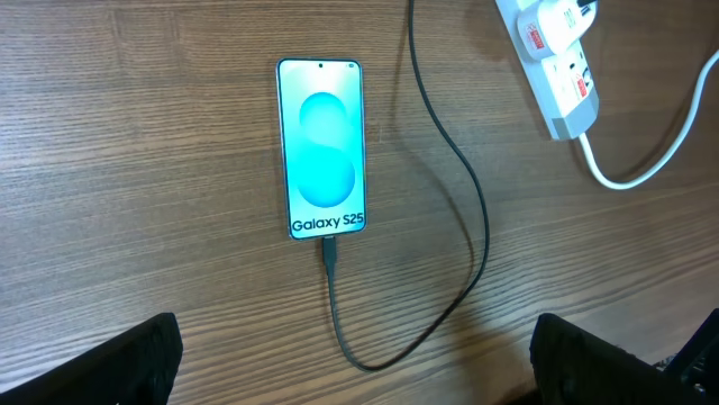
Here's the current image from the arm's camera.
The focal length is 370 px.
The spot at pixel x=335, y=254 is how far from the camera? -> about 13.0 in
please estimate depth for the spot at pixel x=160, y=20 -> about 9.9 in
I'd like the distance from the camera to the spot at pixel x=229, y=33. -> about 10.6 in
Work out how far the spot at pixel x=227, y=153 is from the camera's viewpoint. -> about 11.2 in
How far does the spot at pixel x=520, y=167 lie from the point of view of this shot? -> about 15.7 in
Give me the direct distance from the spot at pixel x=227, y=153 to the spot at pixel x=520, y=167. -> about 11.9 in
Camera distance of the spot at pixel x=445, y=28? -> about 13.3 in
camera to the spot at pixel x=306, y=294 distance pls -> about 12.9 in
